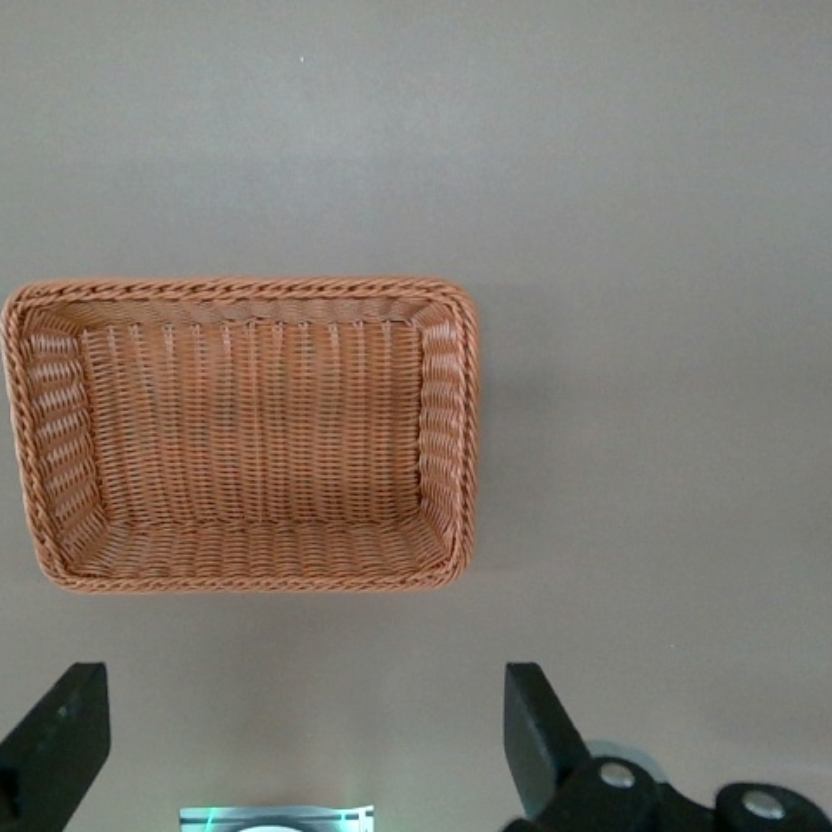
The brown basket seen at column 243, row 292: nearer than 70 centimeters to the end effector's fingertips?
yep

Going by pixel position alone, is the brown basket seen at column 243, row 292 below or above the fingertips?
above

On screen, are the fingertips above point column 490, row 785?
yep

